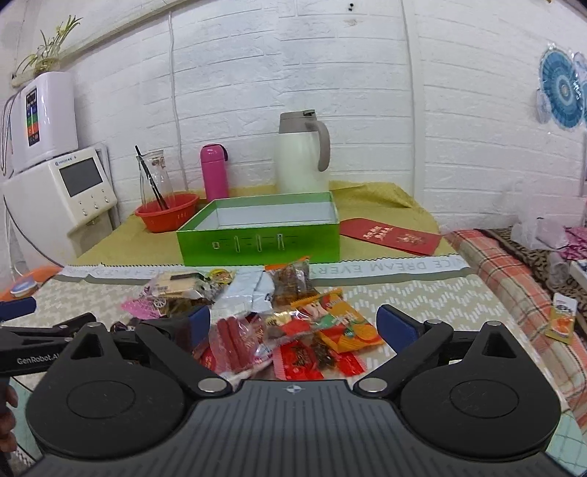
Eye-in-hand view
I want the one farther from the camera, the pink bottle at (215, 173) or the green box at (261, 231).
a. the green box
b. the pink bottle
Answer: b. the pink bottle
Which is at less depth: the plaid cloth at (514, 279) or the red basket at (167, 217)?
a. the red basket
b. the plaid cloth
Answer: b. the plaid cloth
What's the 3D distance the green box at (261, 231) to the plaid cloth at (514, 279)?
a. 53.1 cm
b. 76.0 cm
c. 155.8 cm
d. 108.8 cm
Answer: a. 53.1 cm
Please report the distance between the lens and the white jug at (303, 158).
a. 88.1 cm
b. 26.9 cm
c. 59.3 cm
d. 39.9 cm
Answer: c. 59.3 cm
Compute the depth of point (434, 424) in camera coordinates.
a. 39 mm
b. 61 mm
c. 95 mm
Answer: a. 39 mm
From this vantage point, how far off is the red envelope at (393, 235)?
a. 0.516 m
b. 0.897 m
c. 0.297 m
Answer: a. 0.516 m
